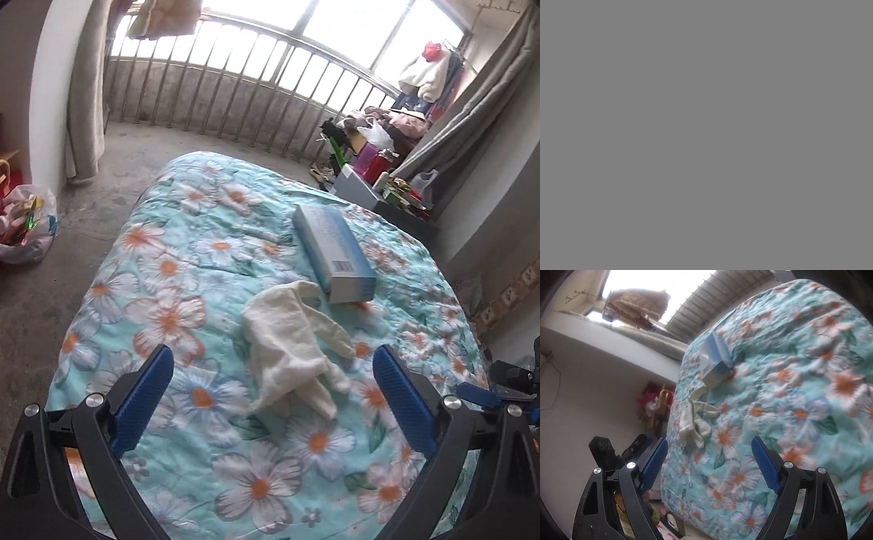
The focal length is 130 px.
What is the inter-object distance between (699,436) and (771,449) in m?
0.14

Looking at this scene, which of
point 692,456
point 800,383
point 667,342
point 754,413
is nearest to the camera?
point 800,383

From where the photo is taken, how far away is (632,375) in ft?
3.63

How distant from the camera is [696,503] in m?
0.18

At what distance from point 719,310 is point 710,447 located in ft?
7.56

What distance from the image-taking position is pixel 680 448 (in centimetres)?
27.0

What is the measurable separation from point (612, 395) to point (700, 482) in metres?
1.55

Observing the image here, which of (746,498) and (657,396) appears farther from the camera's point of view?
(657,396)

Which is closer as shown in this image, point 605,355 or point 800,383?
point 800,383

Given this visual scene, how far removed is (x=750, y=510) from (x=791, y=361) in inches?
7.54

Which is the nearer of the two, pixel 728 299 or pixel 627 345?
pixel 627 345

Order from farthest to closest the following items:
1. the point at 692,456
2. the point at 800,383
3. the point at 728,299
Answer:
1. the point at 728,299
2. the point at 692,456
3. the point at 800,383

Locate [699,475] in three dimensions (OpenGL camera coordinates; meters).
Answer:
(-0.018, -0.115, -0.193)

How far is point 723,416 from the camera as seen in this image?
0.653 ft

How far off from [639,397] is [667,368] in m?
0.49

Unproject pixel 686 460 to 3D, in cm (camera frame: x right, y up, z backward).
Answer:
(-4.7, -10.7, -23.6)

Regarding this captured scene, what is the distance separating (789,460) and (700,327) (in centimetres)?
252.8

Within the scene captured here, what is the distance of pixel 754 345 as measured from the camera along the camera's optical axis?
19.1cm

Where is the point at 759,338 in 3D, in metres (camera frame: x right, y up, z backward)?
(0.082, 0.115, -0.184)

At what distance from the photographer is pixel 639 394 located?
4.307 ft

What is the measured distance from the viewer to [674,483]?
24.9 centimetres

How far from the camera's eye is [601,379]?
1018 mm

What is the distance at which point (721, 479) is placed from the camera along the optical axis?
0.16 metres
